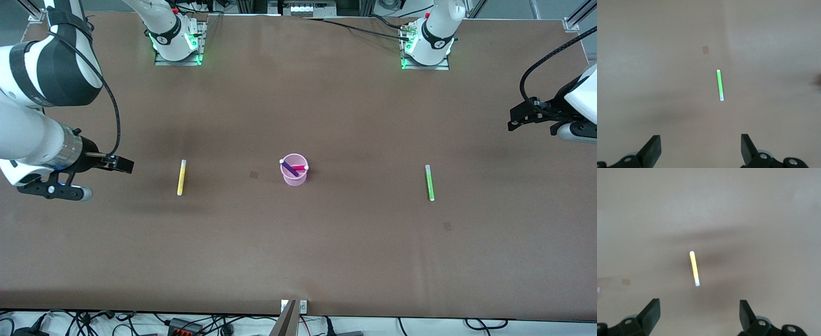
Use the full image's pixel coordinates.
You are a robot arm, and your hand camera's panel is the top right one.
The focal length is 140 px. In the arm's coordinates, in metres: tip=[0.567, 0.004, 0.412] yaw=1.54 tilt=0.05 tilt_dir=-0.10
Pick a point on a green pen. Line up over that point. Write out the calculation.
Green pen: pixel (719, 85)
Spot straight below the gripper: (708, 86)
Error right in the picture ≈ 0.049 m
Error up in the picture ≈ 0.004 m
Picture right, in the arm's axes = (cos(yaw), sin(yaw)) = (cos(1.54), sin(1.54)) = (0.031, 1.000)
Picture up, in the arm's axes = (-sin(yaw), cos(yaw)) = (-1.000, 0.031)
Move = error right · picture right + error up · picture up = 0.049 · (0.031, 1.000) + 0.004 · (-1.000, 0.031) = (-0.002, 0.049) m
Goal = tip + move = (0.567, 0.004) + (-0.002, 0.049) = (0.565, 0.053) m
Length of the move = √((-0.002)² + 0.049²) = 0.049 m
Lined up before moving (within 0.02 m)? 0.049 ≥ 0.02, so no
